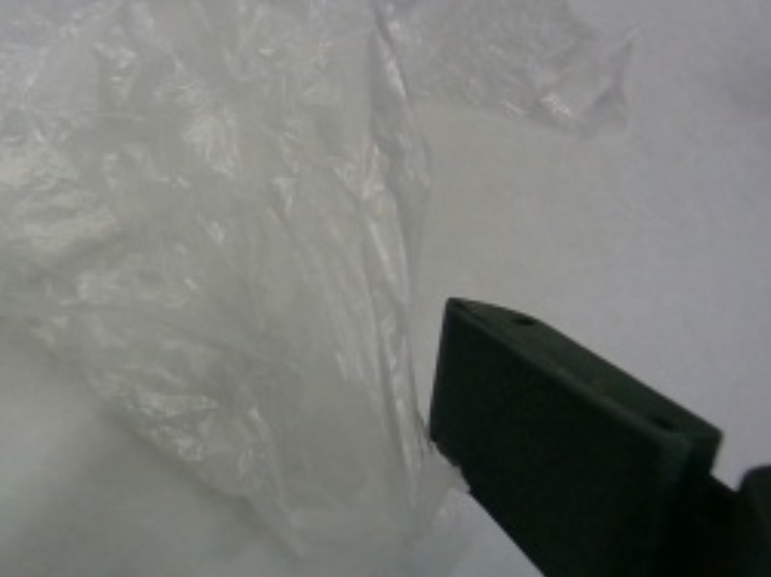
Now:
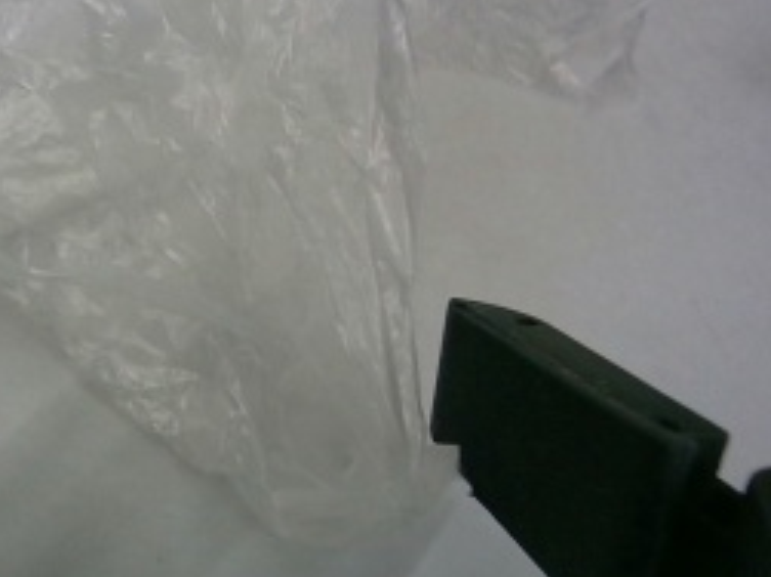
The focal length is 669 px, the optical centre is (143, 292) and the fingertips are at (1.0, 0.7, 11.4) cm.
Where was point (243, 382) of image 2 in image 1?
[260, 407]
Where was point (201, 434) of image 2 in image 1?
[222, 458]
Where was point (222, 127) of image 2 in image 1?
[233, 158]
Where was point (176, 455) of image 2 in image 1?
[197, 480]
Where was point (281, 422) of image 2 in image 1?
[300, 443]
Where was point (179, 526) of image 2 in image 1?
[199, 549]
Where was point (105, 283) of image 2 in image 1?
[126, 315]
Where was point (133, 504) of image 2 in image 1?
[157, 528]
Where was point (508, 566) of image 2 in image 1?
out of view
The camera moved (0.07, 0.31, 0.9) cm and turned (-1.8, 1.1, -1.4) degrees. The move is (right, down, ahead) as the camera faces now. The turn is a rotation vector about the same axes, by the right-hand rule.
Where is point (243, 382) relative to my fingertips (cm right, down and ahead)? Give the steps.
Match in image 1: (260, 407)
Lens distortion: small
With the camera's turn undone = (260, 407) rotated by (1.8, -1.1, 1.4) degrees = (244, 388)
Disparity in y = 388 - 382 = 6 px, too small to triangulate
Estimated depth ~ 13.9 cm
Right of the camera = (x - centre x) * depth / focal length = (243 - 143) * 13.9 / 669 = 2.1 cm
Down from the camera = (y - centre y) * depth / focal length = (382 - 292) * 13.9 / 669 = 1.9 cm
From the fingertips = (right, down, depth) - fingertips = (2.1, 1.9, 13.9) - (1.0, 0.7, 11.4) = (1.1, 1.2, 2.5) cm
Between the fingers? no
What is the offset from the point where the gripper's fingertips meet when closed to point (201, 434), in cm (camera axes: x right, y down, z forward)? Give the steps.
Match in image 1: (222, 458)
Lens distortion: small
With the camera's turn undone = (222, 458) rotated by (1.8, -1.1, 1.4) degrees = (205, 437)
Disparity in x = 205 - 201 = 4 px, too small to triangulate
Estimated depth ~ 13.3 cm
Right of the camera = (x - centre x) * depth / focal length = (201 - 143) * 13.3 / 669 = 1.2 cm
Down from the camera = (y - centre y) * depth / focal length = (434 - 292) * 13.3 / 669 = 2.8 cm
From the fingertips = (right, down, depth) - fingertips = (1.2, 2.8, 13.3) - (1.0, 0.7, 11.4) = (0.2, 2.1, 1.9) cm
Between the fingers? no
